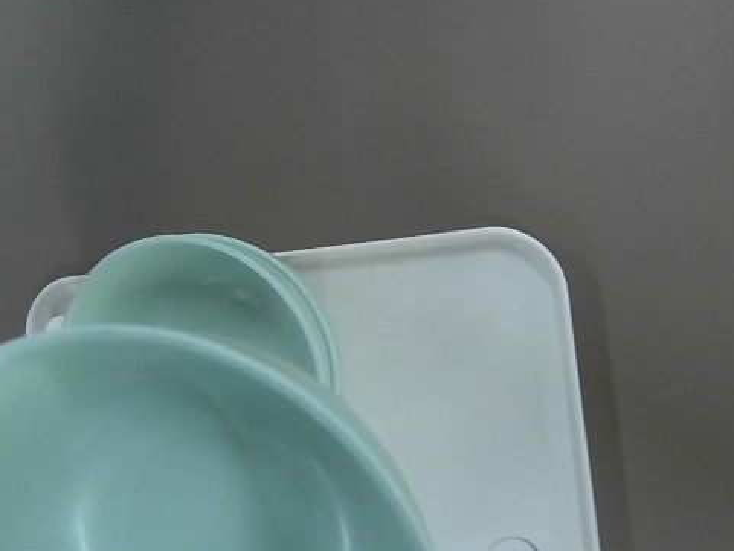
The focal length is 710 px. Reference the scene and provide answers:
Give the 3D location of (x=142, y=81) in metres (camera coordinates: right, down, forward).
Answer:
(-0.128, -0.111, 0.401)

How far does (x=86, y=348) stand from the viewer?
0.199 m

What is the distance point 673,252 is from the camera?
13.14 inches

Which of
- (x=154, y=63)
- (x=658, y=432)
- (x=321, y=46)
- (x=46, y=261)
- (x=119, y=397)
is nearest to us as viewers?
(x=119, y=397)

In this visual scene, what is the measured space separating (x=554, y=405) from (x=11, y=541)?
0.802 feet

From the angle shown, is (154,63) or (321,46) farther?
(154,63)

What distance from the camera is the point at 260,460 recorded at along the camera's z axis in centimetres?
21.3

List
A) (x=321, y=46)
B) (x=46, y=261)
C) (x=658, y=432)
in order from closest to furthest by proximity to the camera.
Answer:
(x=658, y=432), (x=321, y=46), (x=46, y=261)

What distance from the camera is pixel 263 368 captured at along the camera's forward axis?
0.212 meters

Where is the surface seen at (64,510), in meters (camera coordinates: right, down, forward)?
(-0.086, 0.067, 0.204)

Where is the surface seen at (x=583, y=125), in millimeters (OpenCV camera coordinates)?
(106, -73, 340)

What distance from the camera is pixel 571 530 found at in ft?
1.160

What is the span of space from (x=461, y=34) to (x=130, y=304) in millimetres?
219

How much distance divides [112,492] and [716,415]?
0.887 feet

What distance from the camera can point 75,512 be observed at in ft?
0.673

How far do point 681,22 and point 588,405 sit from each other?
189 millimetres

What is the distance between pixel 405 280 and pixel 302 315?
0.184 ft

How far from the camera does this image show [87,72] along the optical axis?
1.344ft

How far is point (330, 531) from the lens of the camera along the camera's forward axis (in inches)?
8.26

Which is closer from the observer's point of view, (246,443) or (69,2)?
(246,443)

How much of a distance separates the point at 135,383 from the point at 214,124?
219 mm

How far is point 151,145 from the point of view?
402 millimetres

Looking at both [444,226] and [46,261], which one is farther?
[46,261]
